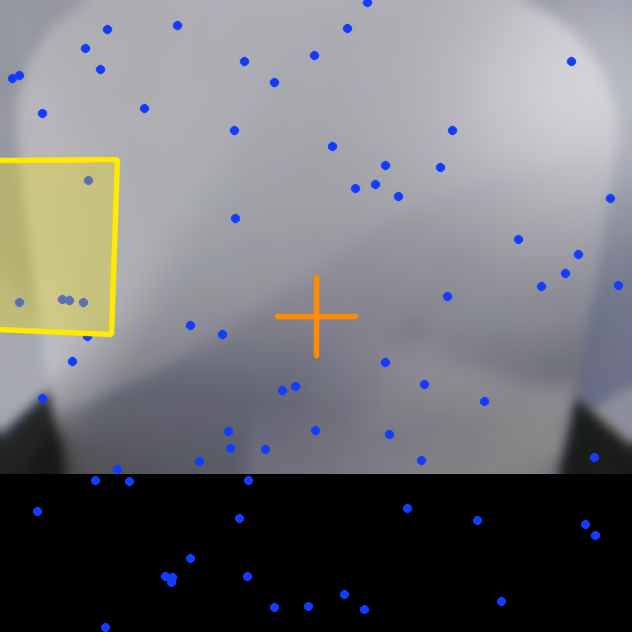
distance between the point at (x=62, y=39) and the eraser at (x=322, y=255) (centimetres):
3.4
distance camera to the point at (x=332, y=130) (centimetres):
8.1
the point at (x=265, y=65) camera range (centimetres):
7.9
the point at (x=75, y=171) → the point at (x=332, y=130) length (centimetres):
2.7
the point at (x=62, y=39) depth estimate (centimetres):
7.9
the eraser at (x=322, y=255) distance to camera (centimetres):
8.6
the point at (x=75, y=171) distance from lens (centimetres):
8.3
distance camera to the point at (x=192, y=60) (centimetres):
7.9
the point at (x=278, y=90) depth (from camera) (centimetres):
8.0
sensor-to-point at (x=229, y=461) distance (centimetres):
9.6
